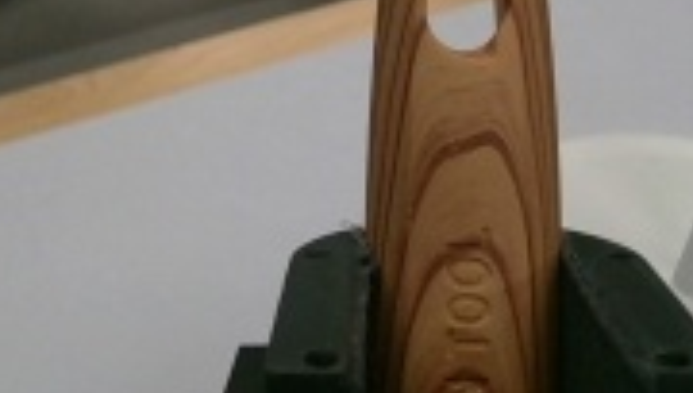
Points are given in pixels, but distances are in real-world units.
So how far is the point at column 259, row 194 from the point at column 182, row 163? ~4.6 cm.
For the point at column 598, row 13 and the point at column 182, row 163, whose distance to the camera is larger? The point at column 598, row 13.
What is the depth value of the point at column 306, row 175? ~41.2 cm.
What is the depth value of the point at column 363, row 44? ~50.9 cm.
Of the point at column 259, row 194 and the point at column 340, row 337, which is a longer way from the camera? The point at column 259, row 194.
Calculate the distance from the point at column 340, row 337 to the point at column 306, row 175. ~33.3 cm.
